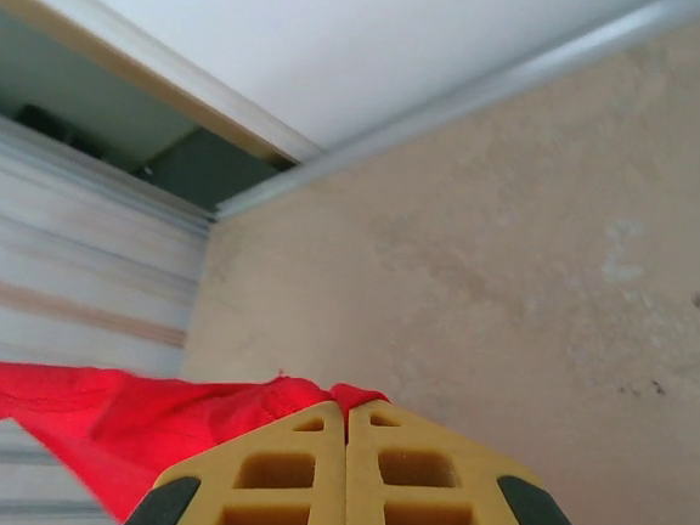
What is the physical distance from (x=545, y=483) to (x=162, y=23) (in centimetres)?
68.9

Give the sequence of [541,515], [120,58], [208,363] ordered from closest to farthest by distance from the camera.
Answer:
[541,515], [120,58], [208,363]

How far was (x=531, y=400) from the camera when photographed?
1.374 feet

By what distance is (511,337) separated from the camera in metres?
0.451

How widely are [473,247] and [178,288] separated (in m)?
0.653

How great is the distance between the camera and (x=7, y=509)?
0.702 meters

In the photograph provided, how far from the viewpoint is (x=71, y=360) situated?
79.4 centimetres

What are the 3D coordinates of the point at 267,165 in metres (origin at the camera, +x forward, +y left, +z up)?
(0.958, 0.165, 0.195)

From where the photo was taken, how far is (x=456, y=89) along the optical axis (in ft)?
2.214

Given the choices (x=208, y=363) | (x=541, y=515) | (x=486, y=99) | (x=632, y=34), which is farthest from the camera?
(x=208, y=363)

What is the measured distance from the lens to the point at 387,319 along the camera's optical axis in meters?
0.562

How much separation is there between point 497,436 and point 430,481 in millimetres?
393

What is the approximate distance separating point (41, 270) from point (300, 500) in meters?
0.880

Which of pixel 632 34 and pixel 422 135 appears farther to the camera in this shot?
pixel 422 135

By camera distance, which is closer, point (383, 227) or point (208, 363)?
point (383, 227)

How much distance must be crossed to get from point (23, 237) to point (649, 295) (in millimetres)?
867

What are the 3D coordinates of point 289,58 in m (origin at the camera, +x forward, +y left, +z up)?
(0.664, 0.085, 0.287)

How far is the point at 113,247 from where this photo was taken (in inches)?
34.37

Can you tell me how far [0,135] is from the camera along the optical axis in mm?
751

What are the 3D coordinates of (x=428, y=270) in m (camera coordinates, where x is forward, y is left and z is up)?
(0.544, -0.089, -0.009)

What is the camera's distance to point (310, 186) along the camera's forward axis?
30.08 inches

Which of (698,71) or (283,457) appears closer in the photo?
(283,457)

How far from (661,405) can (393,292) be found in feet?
0.947
